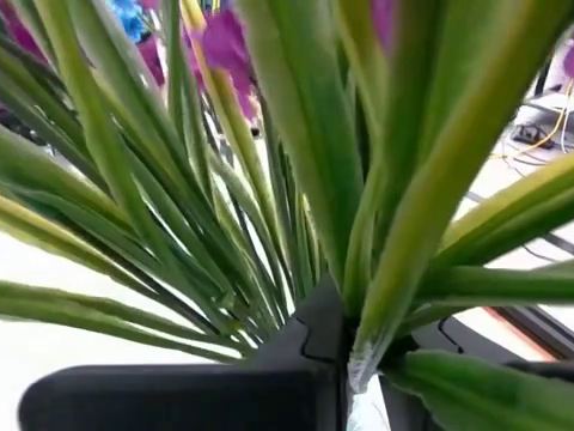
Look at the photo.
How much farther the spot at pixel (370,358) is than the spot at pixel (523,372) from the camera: 38 millimetres.
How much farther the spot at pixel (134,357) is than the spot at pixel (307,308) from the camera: 263 millimetres.
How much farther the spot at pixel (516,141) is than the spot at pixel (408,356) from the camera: 2390 millimetres.
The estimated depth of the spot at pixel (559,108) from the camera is 2603 millimetres.
